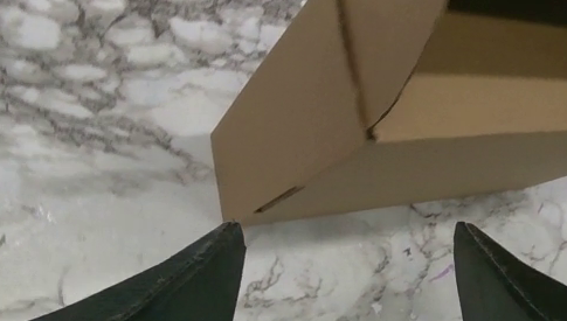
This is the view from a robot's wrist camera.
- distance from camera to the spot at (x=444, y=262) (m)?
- About 0.361m
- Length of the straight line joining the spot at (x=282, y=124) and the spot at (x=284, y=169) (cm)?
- About 1.9cm
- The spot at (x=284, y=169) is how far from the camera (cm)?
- About 21.6cm
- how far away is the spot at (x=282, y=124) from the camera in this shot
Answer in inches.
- About 8.4in
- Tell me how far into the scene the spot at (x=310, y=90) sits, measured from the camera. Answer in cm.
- About 18.4cm
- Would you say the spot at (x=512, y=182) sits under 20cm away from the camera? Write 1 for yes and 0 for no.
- 0
